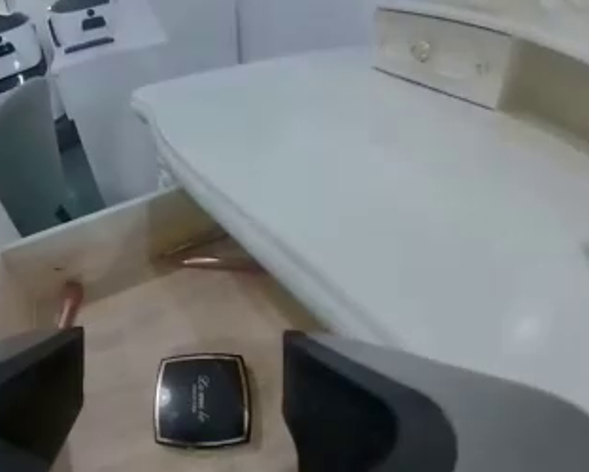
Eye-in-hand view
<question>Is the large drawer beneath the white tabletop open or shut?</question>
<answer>It is open.</answer>
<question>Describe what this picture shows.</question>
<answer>A robot gripper is held over a pulled-out drawer of a white dressing table, with a black square compact lying between its jaws and a few other small items further back.</answer>
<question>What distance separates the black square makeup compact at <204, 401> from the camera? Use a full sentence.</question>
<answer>The black square makeup compact at <204, 401> has a depth from the camera of 187 mm.</answer>
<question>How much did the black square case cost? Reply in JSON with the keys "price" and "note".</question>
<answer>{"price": null, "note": "The price can't be told from the photo."}</answer>
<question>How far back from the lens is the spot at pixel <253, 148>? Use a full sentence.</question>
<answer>From where the picture was taken, the spot at pixel <253, 148> is about 195 mm away.</answer>
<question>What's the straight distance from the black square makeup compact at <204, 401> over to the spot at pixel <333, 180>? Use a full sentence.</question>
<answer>Going straight from the black square makeup compact at <204, 401> to the spot at pixel <333, 180> covers 171 mm.</answer>
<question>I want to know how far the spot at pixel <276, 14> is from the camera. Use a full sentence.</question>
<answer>The estimated depth of the spot at pixel <276, 14> from the camera is 642 mm.</answer>
